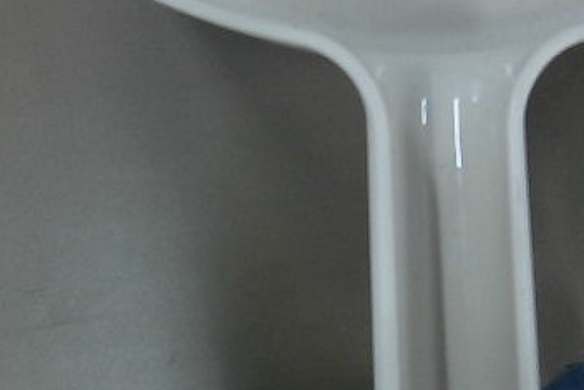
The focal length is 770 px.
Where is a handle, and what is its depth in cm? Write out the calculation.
Location: (458, 389)
Edges: (374, 352), (535, 346)
Size in the image = √((535 - 374)² + (352 - 346)²) = 161 px
Real size ≈ 3.0 cm
Depth = focal length · real size / size in the image = 770 · 3.0 / 161 = 14.3 cm
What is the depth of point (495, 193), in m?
0.15
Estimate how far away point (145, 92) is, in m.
0.23
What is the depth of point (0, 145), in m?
0.24
